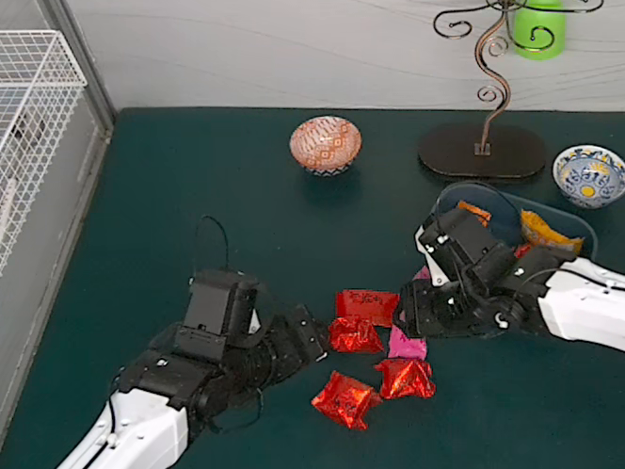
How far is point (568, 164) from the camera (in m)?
1.130
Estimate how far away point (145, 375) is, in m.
0.595
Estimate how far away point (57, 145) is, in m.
0.758
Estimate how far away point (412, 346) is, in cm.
92.9
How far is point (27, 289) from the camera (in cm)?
103.8
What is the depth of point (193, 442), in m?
0.594
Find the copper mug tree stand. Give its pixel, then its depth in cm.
(481, 151), 117.1 cm
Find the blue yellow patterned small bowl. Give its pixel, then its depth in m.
(597, 176), 1.135 m
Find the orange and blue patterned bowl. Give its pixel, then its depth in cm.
(325, 144), 117.7 cm
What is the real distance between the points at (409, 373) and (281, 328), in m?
0.211
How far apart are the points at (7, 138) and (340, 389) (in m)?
0.490
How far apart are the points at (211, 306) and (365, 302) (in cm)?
36.2
